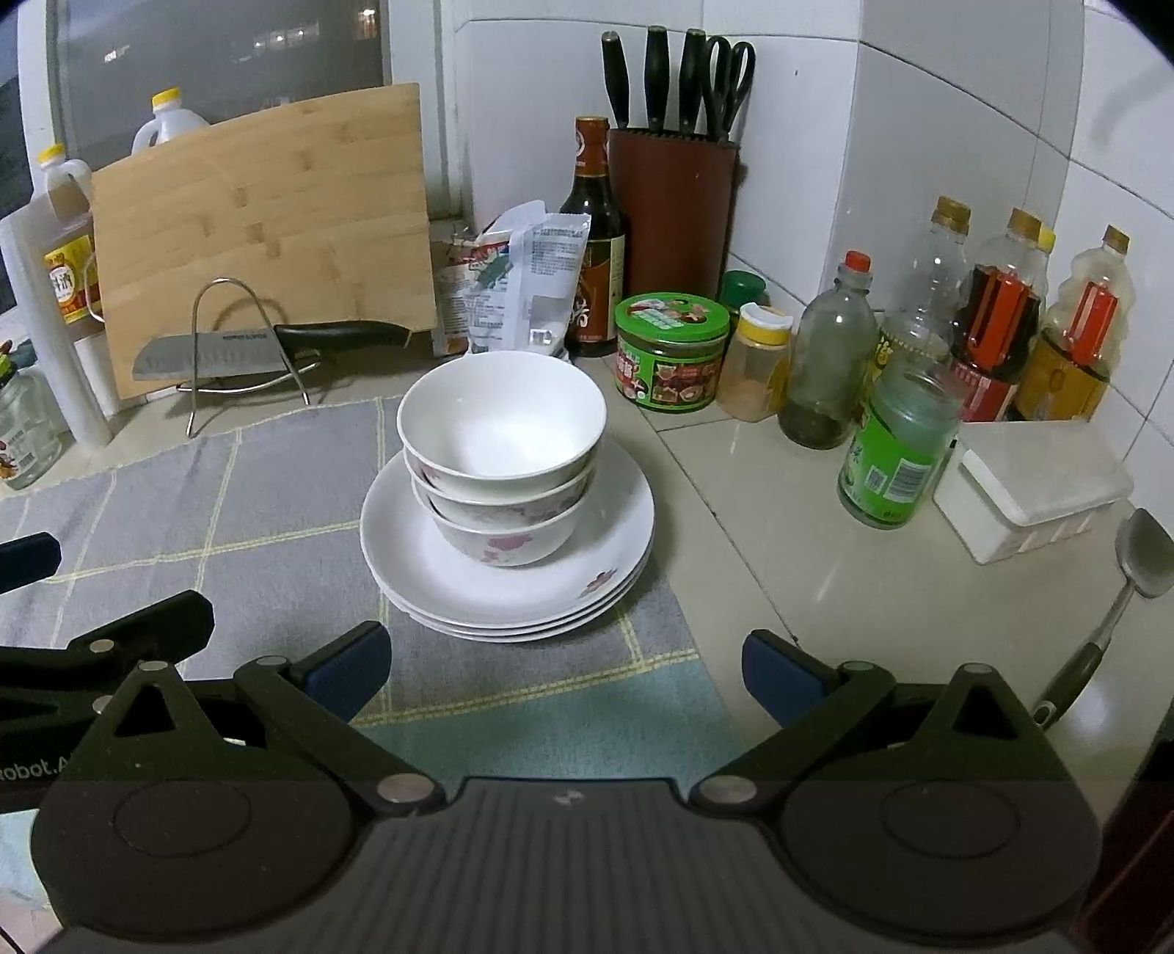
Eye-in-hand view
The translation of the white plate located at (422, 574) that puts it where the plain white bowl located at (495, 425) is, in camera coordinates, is 2 inches right, 4 inches up and 0 inches forward.
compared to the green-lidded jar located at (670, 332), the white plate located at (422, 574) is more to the left in this shot.
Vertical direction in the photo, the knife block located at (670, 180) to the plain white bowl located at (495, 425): down.
